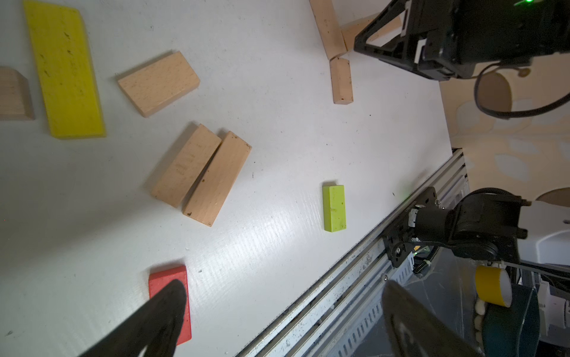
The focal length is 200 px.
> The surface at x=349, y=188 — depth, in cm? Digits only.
31.0
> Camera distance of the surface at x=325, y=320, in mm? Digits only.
275
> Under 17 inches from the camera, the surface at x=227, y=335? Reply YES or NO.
YES
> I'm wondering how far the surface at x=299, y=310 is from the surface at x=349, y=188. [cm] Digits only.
17.4
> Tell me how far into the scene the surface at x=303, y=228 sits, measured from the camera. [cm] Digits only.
26.3
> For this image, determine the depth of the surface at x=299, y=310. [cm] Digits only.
25.3
